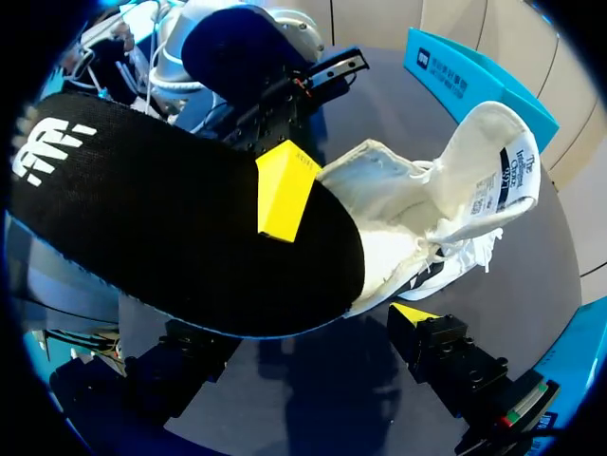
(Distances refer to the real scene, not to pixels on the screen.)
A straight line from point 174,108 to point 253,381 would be one hundred inches long.
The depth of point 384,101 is twelve inches.
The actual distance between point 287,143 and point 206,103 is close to nineteen inches.
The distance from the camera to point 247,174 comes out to three inches.
